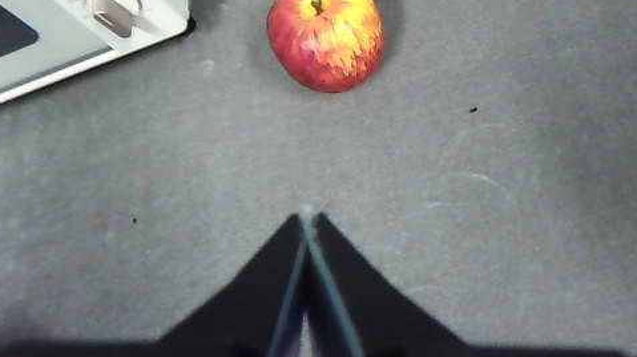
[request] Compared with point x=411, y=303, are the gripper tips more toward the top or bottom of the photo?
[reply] top
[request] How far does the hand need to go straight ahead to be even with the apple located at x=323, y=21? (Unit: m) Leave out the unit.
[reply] 0.247
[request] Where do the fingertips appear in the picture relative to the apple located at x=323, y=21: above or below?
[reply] below
